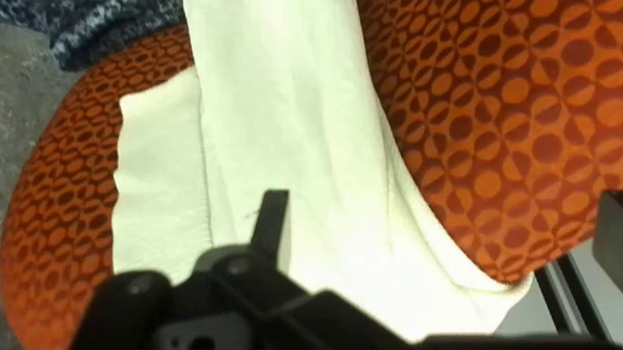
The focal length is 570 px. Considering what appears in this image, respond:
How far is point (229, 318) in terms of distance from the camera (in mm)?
114

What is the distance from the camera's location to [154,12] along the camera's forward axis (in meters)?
0.505

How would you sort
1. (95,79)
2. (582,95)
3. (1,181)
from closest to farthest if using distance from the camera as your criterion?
(582,95) → (95,79) → (1,181)

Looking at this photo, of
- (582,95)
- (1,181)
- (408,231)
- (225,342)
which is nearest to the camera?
(225,342)

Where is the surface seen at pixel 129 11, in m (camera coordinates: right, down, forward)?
(-0.162, -0.147, 0.503)

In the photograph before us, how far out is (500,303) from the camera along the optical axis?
285 mm

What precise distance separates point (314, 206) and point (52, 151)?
254mm

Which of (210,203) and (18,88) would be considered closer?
(210,203)

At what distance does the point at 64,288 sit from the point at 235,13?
8.11 inches

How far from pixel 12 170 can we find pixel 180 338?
5.366 feet

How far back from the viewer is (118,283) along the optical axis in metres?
0.110

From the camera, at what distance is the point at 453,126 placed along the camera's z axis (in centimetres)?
26.5

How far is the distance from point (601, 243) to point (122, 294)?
0.124 m

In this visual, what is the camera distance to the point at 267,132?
320 mm

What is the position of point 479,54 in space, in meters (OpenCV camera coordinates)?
(0.080, -0.057, 0.262)

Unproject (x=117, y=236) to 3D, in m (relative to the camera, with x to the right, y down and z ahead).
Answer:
(-0.120, 0.038, 0.360)

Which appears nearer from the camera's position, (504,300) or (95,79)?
(504,300)

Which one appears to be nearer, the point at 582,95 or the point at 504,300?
the point at 582,95

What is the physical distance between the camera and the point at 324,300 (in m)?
0.099

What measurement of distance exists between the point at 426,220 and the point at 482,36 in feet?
0.303

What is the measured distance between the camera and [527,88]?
241 millimetres

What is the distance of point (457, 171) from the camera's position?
26.1 centimetres

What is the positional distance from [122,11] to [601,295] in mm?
798
